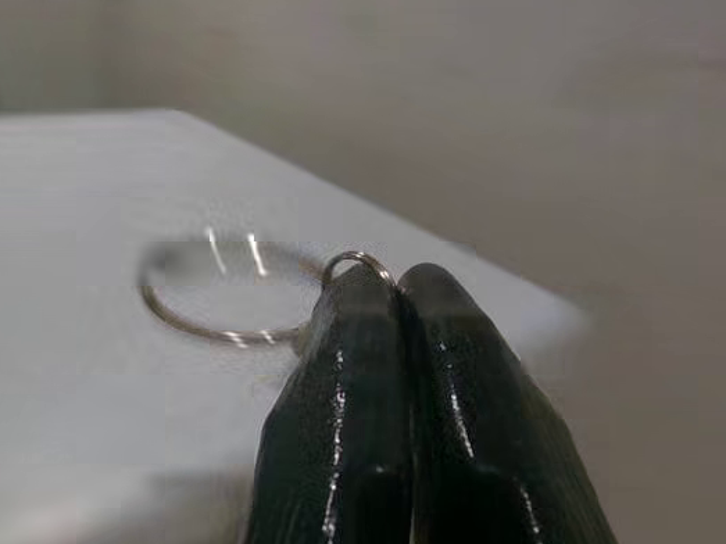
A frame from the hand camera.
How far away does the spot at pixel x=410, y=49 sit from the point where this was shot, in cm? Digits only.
75.0
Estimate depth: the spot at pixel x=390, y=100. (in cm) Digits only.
77.0
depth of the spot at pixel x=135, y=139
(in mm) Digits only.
769
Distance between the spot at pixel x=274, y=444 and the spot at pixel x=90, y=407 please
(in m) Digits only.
0.205
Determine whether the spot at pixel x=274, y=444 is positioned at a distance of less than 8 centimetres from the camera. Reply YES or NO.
YES.
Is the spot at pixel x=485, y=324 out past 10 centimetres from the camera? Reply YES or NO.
NO.
